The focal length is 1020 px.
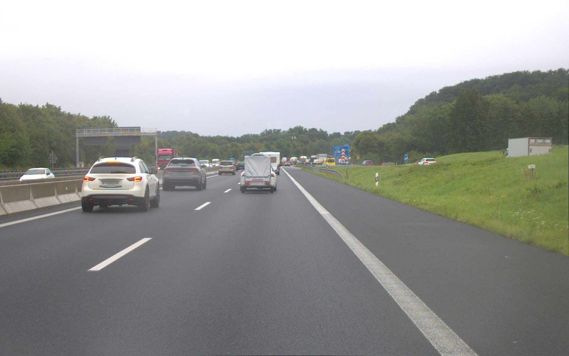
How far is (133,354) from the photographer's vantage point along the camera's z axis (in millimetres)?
7968

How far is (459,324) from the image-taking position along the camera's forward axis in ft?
31.0

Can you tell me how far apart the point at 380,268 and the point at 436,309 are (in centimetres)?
384

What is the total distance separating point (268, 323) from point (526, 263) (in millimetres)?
6764

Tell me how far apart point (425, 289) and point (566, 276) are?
2431mm

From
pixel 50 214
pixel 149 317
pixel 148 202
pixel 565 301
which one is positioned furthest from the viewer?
pixel 148 202

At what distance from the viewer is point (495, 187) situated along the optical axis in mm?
41119

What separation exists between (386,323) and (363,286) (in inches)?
110

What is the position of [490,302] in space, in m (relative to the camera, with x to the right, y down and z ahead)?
(2.24, 1.37, 10.96)

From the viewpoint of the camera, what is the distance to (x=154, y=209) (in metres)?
29.9

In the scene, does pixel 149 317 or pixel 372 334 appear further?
pixel 149 317

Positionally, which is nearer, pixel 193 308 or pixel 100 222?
pixel 193 308

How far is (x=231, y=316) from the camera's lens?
988 cm

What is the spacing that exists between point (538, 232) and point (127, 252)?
8.30 metres

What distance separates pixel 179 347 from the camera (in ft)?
27.1

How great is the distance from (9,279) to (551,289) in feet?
22.2

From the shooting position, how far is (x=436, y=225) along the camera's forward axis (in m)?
23.9

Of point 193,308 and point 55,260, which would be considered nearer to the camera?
point 193,308

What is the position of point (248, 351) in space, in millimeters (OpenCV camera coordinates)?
(-272, 1401, 8083)

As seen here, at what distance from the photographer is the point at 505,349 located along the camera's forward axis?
8.24 m

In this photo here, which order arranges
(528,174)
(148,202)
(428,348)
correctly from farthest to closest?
(528,174) → (148,202) → (428,348)

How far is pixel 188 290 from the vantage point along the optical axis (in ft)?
39.0

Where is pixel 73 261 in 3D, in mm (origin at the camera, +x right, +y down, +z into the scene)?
(-3092, 1285, 15037)
